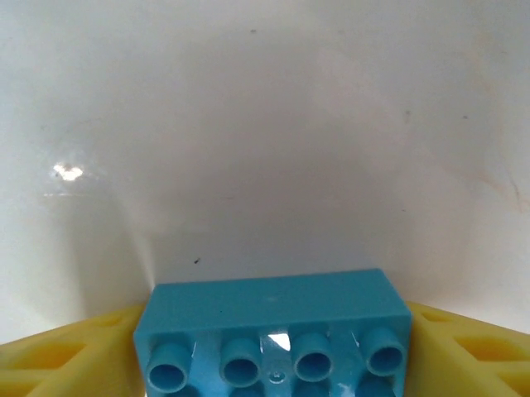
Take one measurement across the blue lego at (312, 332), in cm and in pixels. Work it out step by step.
Physical span ≈ 6.3 cm
Opposite edges: (134, 332), (410, 332)
Apparent span = 410 - 134 = 276 px
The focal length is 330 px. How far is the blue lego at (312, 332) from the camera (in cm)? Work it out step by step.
Depth = focal length · physical span / apparent span = 330 · 6.3 / 276 = 7.5 cm
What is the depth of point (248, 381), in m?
0.072
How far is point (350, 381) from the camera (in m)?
0.078
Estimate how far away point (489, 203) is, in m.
0.086
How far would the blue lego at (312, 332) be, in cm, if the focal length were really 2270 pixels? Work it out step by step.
Depth = focal length · physical span / apparent span = 2270 · 6.3 / 276 = 51.8 cm
